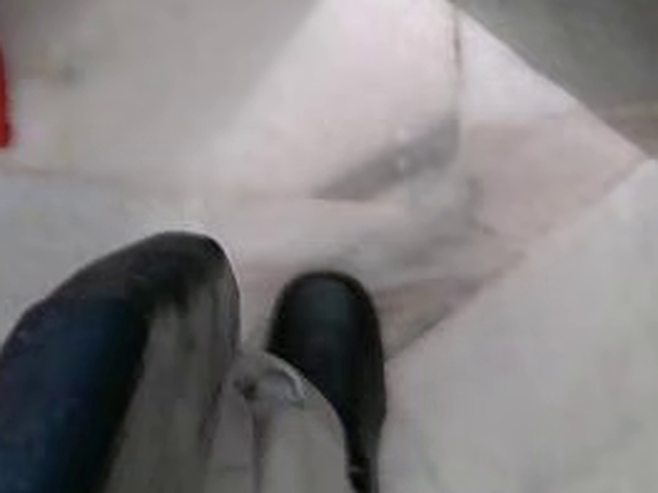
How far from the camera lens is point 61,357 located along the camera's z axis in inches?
2.73

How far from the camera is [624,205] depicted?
624mm

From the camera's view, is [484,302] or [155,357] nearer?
[155,357]

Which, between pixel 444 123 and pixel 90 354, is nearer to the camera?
pixel 90 354

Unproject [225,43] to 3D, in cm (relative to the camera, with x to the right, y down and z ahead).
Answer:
(-6.7, -13.0, 63.9)

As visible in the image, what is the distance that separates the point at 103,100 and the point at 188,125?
0.06m

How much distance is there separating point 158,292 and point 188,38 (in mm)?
582

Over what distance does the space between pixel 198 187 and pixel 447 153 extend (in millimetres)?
161

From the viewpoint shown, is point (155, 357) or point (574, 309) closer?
point (155, 357)

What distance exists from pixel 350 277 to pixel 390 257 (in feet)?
0.10

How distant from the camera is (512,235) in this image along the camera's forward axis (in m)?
0.63

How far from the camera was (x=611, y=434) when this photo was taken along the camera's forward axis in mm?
626

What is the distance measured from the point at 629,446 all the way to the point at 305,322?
0.725ft

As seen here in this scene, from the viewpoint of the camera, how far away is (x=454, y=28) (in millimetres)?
629

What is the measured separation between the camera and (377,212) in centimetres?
63.9

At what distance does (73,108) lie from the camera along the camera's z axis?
0.65 metres

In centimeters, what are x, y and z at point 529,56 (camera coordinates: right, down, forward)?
(12.6, -12.2, 62.6)

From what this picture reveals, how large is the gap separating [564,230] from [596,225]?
2.1cm

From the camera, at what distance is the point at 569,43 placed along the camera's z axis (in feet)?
2.05

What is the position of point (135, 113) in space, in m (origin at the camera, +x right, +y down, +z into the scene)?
(-0.124, -0.086, 0.647)

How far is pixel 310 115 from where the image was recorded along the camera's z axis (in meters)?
0.64
